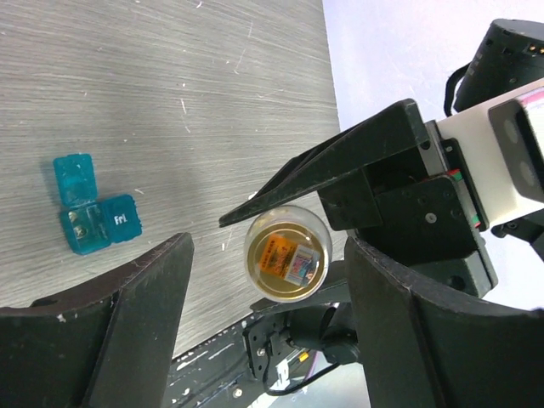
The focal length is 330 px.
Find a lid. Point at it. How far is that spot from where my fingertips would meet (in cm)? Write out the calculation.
Where the fingertips would meet: pixel (267, 243), depth ≈ 14.9 cm
Lid: pixel (74, 172), depth ≈ 25.6 cm
Forward = object depth − fingertip depth = 25.6 − 14.9 = 10.7 cm
Right of the fingertips ≈ -15.1 cm
Down from the fingertips ≈ -4.3 cm
Total distance = √(forward² + right² + down²) = √(10.7² + (-15.1)² + (-4.3)²) = 19.0 cm
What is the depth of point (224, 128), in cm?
42.2
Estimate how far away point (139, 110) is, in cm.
33.4
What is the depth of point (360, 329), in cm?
12.5
